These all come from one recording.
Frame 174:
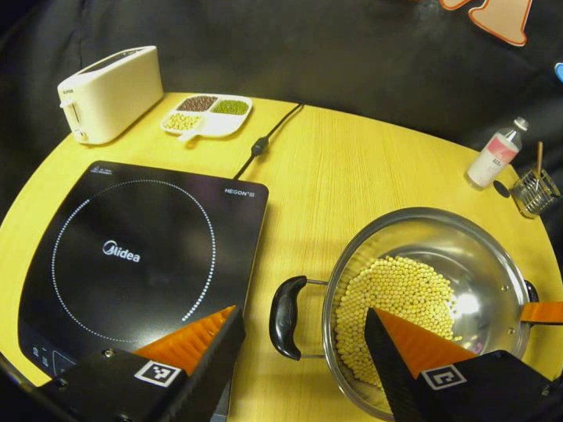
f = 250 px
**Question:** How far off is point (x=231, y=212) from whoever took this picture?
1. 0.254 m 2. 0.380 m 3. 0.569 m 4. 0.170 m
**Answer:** 1. 0.254 m

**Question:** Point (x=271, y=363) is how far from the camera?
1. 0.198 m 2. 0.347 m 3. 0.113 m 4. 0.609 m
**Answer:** 1. 0.198 m

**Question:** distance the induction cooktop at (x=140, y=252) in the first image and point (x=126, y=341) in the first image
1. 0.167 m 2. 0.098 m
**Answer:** 2. 0.098 m

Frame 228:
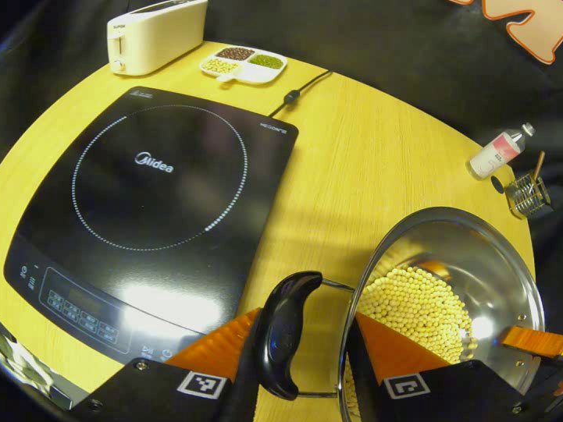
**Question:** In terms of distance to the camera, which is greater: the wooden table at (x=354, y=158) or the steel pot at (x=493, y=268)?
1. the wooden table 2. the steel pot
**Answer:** 1. the wooden table

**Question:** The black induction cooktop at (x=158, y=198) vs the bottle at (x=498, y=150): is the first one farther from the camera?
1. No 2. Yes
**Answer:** 1. No

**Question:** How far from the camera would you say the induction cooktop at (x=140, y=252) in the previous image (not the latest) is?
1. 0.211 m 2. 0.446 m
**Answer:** 1. 0.211 m

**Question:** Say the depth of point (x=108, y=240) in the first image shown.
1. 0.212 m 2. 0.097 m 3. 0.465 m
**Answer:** 1. 0.212 m

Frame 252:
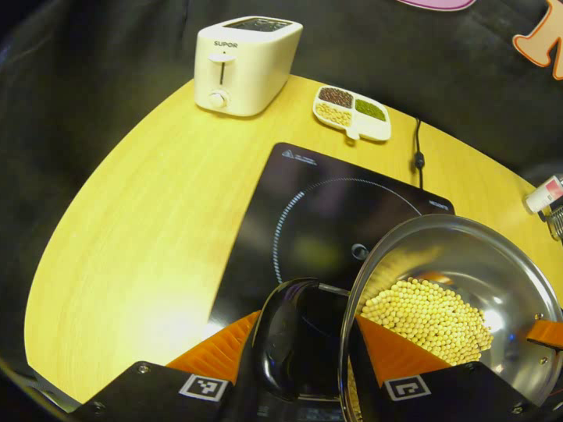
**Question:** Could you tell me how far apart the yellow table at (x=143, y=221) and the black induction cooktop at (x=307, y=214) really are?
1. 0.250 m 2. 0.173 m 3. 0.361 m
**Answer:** 2. 0.173 m

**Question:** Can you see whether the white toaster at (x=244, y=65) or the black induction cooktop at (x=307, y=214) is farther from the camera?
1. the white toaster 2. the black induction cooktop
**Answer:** 1. the white toaster

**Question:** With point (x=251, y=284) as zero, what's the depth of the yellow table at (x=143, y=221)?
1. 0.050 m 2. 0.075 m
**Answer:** 1. 0.050 m

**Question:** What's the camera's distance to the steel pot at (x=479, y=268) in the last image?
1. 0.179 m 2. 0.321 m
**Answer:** 1. 0.179 m

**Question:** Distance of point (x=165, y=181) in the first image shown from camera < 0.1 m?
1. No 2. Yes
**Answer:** 1. No

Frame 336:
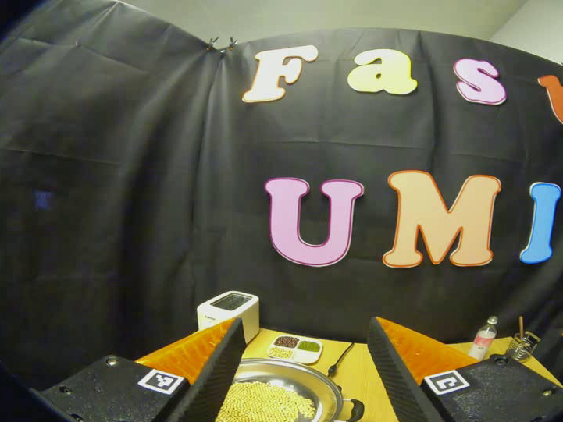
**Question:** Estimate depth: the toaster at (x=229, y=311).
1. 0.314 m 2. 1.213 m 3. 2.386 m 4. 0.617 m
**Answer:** 4. 0.617 m

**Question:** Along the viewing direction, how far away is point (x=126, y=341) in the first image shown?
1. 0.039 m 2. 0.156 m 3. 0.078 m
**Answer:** 2. 0.156 m

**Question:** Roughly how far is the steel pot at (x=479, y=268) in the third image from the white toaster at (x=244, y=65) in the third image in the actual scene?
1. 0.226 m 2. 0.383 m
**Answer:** 2. 0.383 m

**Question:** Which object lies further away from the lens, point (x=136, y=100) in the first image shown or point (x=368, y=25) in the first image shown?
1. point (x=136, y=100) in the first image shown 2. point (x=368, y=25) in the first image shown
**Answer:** 1. point (x=136, y=100) in the first image shown

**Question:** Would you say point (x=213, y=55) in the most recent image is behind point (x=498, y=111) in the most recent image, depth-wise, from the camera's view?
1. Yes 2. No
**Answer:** 1. Yes

